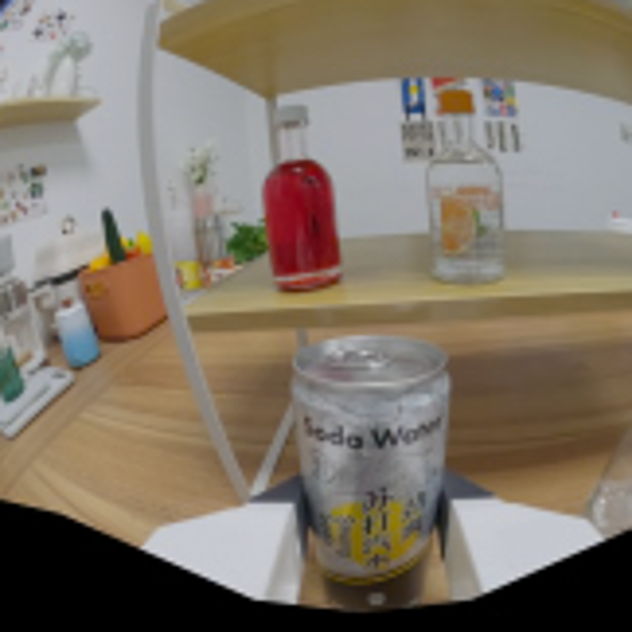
<question>Work out which of the red bottle near (x=302, y=224) and the surface at (x=606, y=345) is closer to the camera.</question>
<answer>The red bottle near (x=302, y=224) is closer.</answer>
<question>Tell me the distance between the camera and the desk near (x=122, y=434).</question>
<answer>Roughly 12.8 inches.</answer>
<question>What is the depth value of the shelf near (x=513, y=275)?</question>
<answer>It's about 6.2 inches away.</answer>
<question>What's the z-distance of the surface at (x=552, y=434) from the camera?</question>
<answer>Estimated at 9.1 inches.</answer>
<question>Checking: how far is the red bottle near (x=302, y=224) from the desk near (x=122, y=434)?</question>
<answer>It comes to 12.8 inches.</answer>
<question>Compute the norm of the vector from the shelf near (x=513, y=275) to the surface at (x=552, y=434).</question>
<answer>Around 7.0 inches, point to point.</answer>
<question>Estimate how far from the lens the surface at (x=497, y=341) is.</question>
<answer>Around 16.0 inches.</answer>
